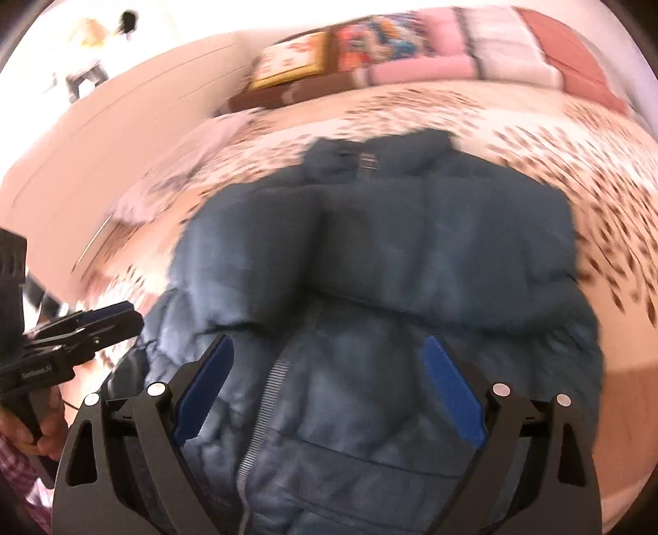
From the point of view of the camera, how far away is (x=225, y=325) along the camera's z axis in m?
0.233

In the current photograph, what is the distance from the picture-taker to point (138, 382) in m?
0.248

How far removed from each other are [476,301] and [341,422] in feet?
0.459

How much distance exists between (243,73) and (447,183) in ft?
5.204

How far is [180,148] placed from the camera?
30.89 inches

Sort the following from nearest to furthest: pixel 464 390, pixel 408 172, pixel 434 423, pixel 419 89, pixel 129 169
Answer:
pixel 464 390, pixel 434 423, pixel 408 172, pixel 419 89, pixel 129 169

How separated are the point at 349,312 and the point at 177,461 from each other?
7.71 inches

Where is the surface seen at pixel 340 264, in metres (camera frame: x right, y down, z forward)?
(0.014, -0.005, 0.241)

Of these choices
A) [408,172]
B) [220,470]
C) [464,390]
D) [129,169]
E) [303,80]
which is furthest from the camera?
[303,80]

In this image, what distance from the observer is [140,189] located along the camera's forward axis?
660 mm

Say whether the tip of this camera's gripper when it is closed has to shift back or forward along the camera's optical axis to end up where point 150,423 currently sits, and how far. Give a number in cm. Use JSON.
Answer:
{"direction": "back", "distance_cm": 8.0}

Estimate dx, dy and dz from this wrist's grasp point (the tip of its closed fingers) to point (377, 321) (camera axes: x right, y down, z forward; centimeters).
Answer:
(4.3, 0.7, 8.0)

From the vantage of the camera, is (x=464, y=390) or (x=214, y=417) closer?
(x=464, y=390)

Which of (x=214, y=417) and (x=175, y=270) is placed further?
(x=175, y=270)

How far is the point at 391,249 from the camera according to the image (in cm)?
23.3

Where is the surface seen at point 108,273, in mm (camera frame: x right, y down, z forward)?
(-653, 9, 557)

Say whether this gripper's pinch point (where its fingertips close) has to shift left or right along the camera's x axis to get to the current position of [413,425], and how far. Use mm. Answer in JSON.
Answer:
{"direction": "right", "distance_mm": 59}

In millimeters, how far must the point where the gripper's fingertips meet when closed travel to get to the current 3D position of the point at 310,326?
103

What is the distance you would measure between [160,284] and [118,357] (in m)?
0.167

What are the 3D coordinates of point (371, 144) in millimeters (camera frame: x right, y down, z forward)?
(76, -207, 380)

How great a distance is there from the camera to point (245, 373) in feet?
0.668

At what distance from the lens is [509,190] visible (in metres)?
0.221

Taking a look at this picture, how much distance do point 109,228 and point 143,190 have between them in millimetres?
280

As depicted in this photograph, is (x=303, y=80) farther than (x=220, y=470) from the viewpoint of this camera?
Yes

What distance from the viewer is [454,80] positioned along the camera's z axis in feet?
1.933

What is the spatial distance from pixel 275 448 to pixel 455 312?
181 millimetres

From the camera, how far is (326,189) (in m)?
0.308
